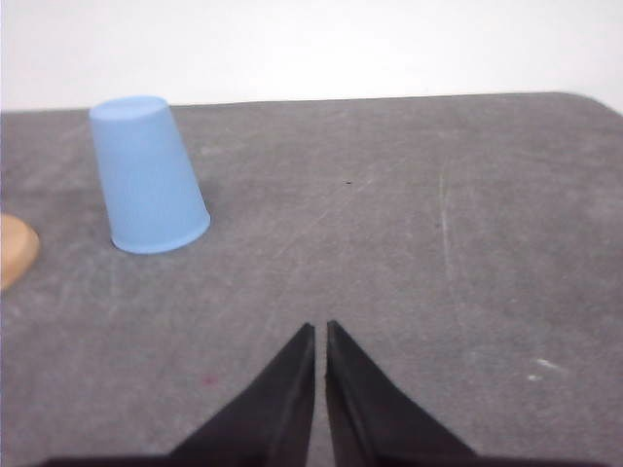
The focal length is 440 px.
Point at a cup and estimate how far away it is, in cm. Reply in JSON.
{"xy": [157, 209], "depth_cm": 34.9}
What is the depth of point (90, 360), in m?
0.27
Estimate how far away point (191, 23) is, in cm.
63.7
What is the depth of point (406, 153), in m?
0.51
